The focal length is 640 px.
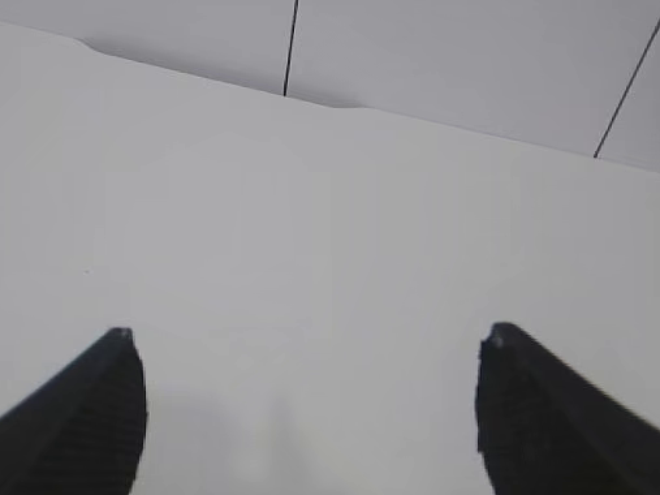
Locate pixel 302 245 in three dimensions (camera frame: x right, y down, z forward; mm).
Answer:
(-25, -2, 584)

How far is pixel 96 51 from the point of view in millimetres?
836

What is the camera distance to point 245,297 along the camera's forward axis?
52.3 cm

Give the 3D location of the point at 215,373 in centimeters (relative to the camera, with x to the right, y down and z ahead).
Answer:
(-8.2, 9.0, 46.2)

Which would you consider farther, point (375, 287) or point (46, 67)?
point (46, 67)

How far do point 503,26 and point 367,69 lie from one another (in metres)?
0.163

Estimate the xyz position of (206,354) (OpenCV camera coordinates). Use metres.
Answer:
(-0.091, 0.079, 0.474)

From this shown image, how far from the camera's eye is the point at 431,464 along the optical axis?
43.2 centimetres

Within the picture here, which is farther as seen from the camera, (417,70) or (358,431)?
(417,70)

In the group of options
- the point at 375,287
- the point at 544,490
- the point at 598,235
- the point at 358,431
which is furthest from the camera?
the point at 598,235

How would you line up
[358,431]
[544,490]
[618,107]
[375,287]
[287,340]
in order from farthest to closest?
[618,107] > [375,287] > [287,340] > [358,431] > [544,490]

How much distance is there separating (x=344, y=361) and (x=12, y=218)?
31.5cm

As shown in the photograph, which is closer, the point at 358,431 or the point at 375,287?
the point at 358,431

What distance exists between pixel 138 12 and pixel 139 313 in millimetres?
464

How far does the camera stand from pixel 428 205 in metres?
0.663

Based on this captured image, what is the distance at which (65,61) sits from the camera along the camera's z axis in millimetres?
784

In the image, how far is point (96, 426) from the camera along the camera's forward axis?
3.78 inches

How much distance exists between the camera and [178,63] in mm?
820

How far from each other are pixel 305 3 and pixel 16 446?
2.390ft

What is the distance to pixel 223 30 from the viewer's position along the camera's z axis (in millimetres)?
780

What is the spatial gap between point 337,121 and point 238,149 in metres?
0.145

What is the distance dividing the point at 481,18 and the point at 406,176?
19.9 cm

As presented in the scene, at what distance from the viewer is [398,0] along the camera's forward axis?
0.716m
